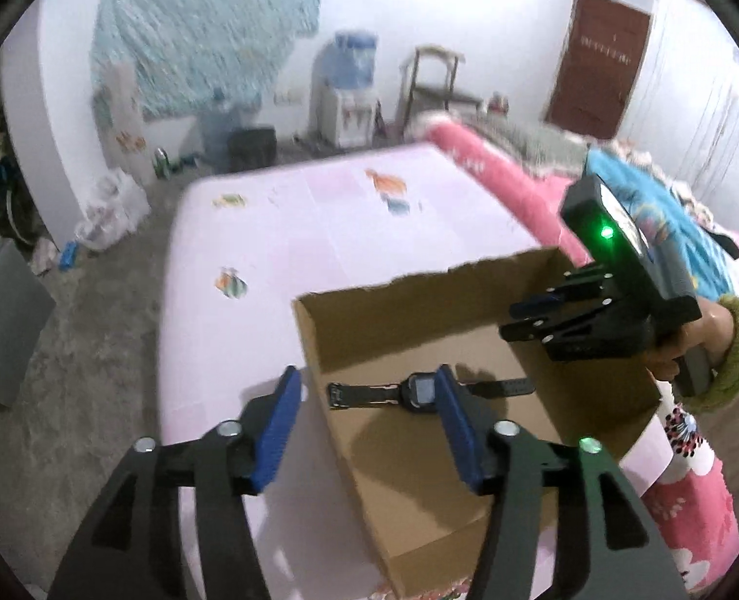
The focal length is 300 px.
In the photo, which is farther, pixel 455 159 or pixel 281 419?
pixel 455 159

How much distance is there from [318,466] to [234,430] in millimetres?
204

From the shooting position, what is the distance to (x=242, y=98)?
4.454ft

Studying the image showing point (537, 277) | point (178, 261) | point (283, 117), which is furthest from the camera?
point (283, 117)

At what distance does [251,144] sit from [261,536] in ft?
5.152

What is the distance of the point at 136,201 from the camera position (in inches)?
42.18

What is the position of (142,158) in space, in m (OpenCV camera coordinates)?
(-1.256, -0.786, 1.164)

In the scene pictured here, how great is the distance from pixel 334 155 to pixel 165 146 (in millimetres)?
1073

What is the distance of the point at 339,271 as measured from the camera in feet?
1.291

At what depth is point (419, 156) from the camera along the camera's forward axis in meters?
0.620

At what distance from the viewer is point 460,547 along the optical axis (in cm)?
14.3

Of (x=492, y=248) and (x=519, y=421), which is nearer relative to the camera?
(x=519, y=421)

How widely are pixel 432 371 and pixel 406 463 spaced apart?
0.338 ft

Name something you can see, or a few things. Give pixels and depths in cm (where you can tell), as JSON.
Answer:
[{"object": "brown door", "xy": [596, 62]}, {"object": "pink bedspread", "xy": [503, 178], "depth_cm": 55.4}, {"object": "pale pink table", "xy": [293, 242], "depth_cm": 41.7}, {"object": "water dispenser", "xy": [342, 96]}, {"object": "dark wristwatch", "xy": [418, 390], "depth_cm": 28.2}, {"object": "open cardboard box", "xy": [386, 300], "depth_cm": 26.3}]

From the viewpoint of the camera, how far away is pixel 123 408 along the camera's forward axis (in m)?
0.616

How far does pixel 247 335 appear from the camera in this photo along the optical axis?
0.315 metres

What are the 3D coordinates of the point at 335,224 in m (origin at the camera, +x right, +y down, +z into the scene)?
(-0.053, -0.117, 0.454)

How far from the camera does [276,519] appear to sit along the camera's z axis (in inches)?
8.01
